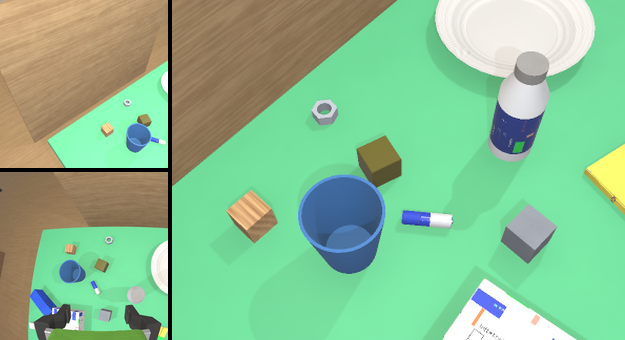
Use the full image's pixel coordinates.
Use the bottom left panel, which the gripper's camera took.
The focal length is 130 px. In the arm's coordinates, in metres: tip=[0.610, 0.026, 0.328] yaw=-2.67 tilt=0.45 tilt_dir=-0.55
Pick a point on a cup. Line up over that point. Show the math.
Cup: at (71, 272)
Going straight down, the gripper lands at: (119, 298)
Error right in the picture ≈ -0.172 m
Error up in the picture ≈ 0.092 m
Picture right, in the arm's axes = (cos(yaw), sin(yaw)) = (cos(-2.67), sin(-2.67)) = (-0.891, -0.454)
Picture up, in the arm's axes = (-sin(yaw), cos(yaw)) = (0.454, -0.891)
Move = error right · picture right + error up · picture up = -0.172 · (-0.891, -0.454) + 0.092 · (0.454, -0.891) = (0.195, -0.004) m
New position = tip + move = (0.610, 0.026) + (0.195, -0.004) = (0.805, 0.022) m
Length of the move = √(0.195² + (-0.004)²) = 0.195 m
Lined up to begin with (within 0.02 m)? 0.195 ≥ 0.02, so no
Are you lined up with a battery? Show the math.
Battery: at (95, 287)
Going straight down, the gripper lands at: (119, 298)
Error right in the picture ≈ -0.079 m
Error up in the picture ≈ 0.036 m
Picture right, in the arm's axes = (cos(yaw), sin(yaw)) = (cos(-2.67), sin(-2.67)) = (-0.891, -0.454)
Picture up, in the arm's axes = (-sin(yaw), cos(yaw)) = (0.454, -0.891)
Move = error right · picture right + error up · picture up = -0.079 · (-0.891, -0.454) + 0.036 · (0.454, -0.891) = (0.087, 0.004) m
New position = tip + move = (0.610, 0.026) + (0.087, 0.004) = (0.697, 0.030) m
Length of the move = √(0.087² + 0.004²) = 0.087 m
Lined up (within 0.02 m)? 0.087 ≥ 0.02, so no
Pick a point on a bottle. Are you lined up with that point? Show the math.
Bottle: at (136, 294)
Going straight down, the gripper lands at: (119, 298)
Error right in the picture ≈ 0.051 m
Error up in the picture ≈ 0.014 m
Picture right, in the arm's axes = (cos(yaw), sin(yaw)) = (cos(-2.67), sin(-2.67)) = (-0.891, -0.454)
Picture up, in the arm's axes = (-sin(yaw), cos(yaw)) = (0.454, -0.891)
Move = error right · picture right + error up · picture up = 0.051 · (-0.891, -0.454) + 0.014 · (0.454, -0.891) = (-0.039, -0.036) m
New position = tip + move = (0.610, 0.026) + (-0.039, -0.036) = (0.571, -0.010) m
Length of the move = √((-0.039)² + (-0.036)²) = 0.053 m
Lined up (within 0.02 m)? 0.053 ≥ 0.02, so no
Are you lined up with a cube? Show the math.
Cube: at (105, 315)
Going straight down, the gripper lands at: (119, 298)
Error right in the picture ≈ -0.041 m
Error up in the picture ≈ -0.054 m
Picture right, in the arm's axes = (cos(yaw), sin(yaw)) = (cos(-2.67), sin(-2.67)) = (-0.891, -0.454)
Picture up, in the arm's axes = (-sin(yaw), cos(yaw)) = (0.454, -0.891)
Move = error right · picture right + error up · picture up = -0.041 · (-0.891, -0.454) + (-0.054) · (0.454, -0.891) = (0.012, 0.067) m
New position = tip + move = (0.610, 0.026) + (0.012, 0.067) = (0.622, 0.093) m
Length of the move = √(0.012² + 0.067²) = 0.068 m
Lined up (within 0.02 m)? 0.068 ≥ 0.02, so no
